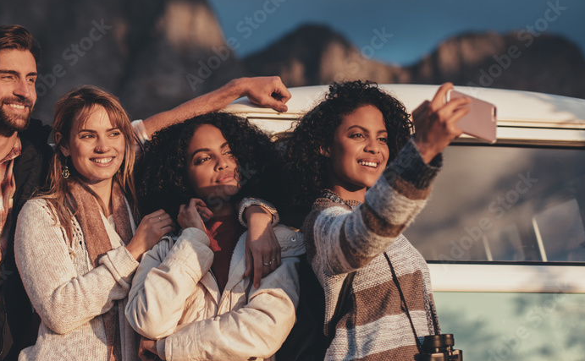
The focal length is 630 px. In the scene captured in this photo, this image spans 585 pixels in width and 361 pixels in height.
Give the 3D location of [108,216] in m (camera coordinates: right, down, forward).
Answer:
(-0.76, 0.15, 2.62)

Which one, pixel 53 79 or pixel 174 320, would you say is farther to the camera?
pixel 53 79

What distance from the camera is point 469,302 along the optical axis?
9.40ft

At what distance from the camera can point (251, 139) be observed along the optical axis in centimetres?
275

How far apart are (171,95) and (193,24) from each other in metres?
3.90

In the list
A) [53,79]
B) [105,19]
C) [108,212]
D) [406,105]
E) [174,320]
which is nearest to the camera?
[174,320]

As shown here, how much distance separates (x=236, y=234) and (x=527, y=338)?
1.40 meters

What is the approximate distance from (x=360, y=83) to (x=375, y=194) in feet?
3.32

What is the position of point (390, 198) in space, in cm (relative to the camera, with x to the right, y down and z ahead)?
(27, 5, 176)

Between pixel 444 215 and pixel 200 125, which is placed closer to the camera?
pixel 200 125

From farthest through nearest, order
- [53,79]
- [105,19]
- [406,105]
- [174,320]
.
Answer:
[105,19] > [53,79] > [406,105] > [174,320]

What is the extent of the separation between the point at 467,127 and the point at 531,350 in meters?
1.54

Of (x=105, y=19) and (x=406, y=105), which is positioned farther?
(x=105, y=19)

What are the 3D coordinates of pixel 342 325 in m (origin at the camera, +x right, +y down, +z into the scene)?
(0.17, 0.49, 2.16)

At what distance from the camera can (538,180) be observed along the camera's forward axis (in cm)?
324

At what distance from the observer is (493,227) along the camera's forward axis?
3231 mm

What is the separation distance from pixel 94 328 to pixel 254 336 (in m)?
0.64

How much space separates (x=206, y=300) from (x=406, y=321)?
2.43 feet

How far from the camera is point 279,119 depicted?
3.08m

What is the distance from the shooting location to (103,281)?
2322 mm

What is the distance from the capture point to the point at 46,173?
110 inches

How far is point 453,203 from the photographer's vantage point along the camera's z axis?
3.22m

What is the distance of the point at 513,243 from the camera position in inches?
125
